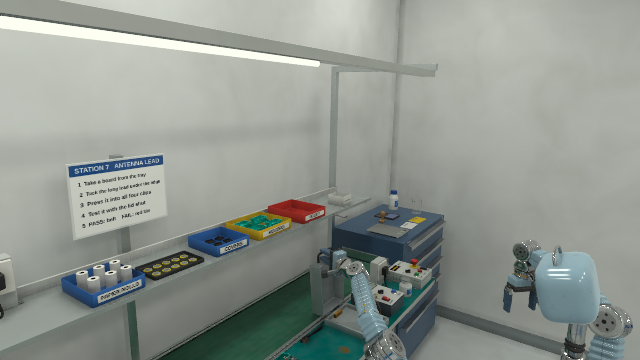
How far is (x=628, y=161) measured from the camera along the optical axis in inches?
91.57

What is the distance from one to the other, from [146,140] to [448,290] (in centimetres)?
250.3

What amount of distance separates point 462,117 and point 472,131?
0.12 m

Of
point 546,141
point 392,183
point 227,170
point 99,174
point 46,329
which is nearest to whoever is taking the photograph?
point 46,329

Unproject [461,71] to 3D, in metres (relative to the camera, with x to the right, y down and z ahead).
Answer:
(0.977, -0.749, 2.772)

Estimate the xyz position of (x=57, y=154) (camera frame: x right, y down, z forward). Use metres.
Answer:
(-0.783, -0.076, 1.197)

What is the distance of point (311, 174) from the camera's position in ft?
7.54

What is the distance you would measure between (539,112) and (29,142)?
2.64 meters

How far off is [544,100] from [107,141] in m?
2.45

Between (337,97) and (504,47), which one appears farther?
(504,47)

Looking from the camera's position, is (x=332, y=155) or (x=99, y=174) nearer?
(x=99, y=174)

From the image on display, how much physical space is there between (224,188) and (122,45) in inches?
27.34

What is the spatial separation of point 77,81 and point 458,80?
2351 millimetres

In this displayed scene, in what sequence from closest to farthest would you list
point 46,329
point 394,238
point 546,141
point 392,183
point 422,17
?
point 46,329
point 394,238
point 546,141
point 422,17
point 392,183

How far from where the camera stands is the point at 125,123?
1357mm

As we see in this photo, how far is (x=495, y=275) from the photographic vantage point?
2858 millimetres

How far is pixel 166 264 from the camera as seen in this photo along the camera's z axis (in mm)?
1267

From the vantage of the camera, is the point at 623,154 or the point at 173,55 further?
the point at 623,154

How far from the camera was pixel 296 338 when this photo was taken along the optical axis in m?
1.55

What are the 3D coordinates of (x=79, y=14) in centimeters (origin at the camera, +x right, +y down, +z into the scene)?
(-36.3, -25.0, 60.6)

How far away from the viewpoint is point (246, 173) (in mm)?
1864

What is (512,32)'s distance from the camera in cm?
255.8

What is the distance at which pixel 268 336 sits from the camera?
61.86 inches
